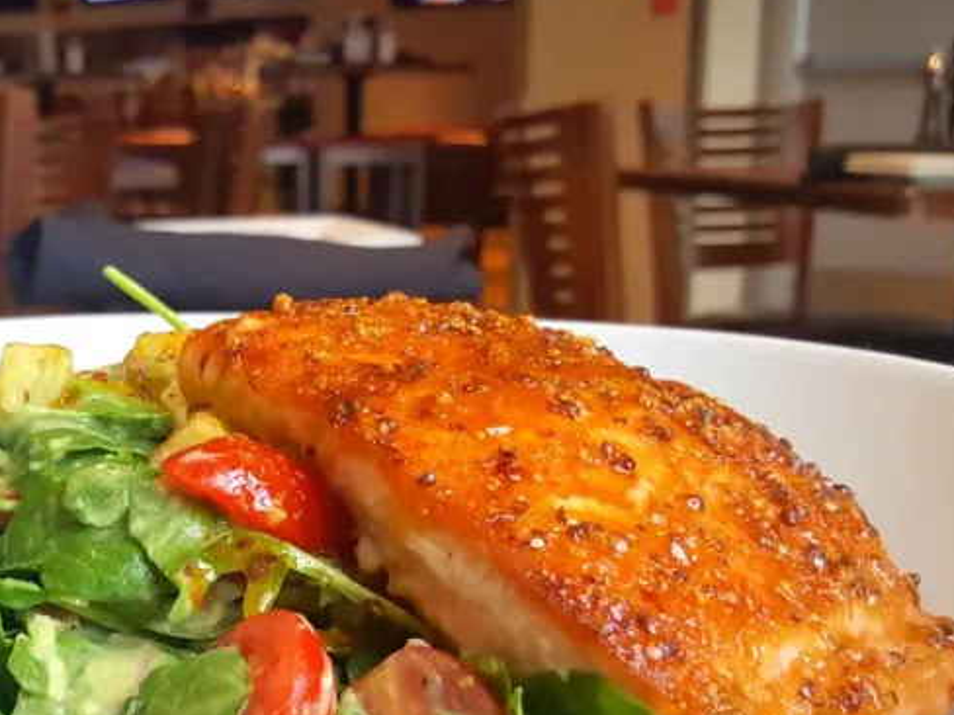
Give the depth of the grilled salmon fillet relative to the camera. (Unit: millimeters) 295 mm.
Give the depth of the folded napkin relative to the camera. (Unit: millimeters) 653 mm.
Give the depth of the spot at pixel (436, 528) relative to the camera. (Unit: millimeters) 302 mm.
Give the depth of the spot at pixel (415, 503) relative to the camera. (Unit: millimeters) 305 mm.
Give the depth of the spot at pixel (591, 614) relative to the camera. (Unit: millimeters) 286 mm.
